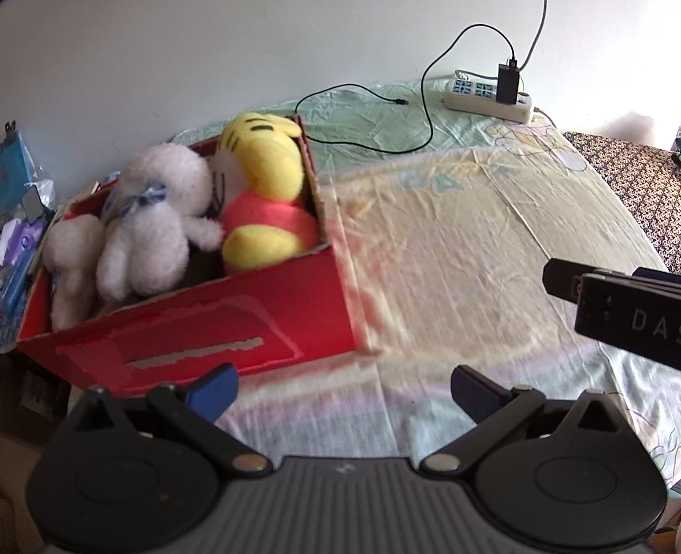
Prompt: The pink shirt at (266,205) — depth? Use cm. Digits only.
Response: 20

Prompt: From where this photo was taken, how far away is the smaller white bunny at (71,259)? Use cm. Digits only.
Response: 21

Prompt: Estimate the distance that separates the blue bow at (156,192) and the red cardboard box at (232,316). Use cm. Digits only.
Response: 10

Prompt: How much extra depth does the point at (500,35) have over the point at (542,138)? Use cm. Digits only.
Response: 7

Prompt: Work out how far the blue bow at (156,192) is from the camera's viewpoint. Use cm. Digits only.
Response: 19

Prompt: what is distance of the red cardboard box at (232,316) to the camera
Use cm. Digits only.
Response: 20

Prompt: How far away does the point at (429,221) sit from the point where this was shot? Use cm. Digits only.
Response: 35

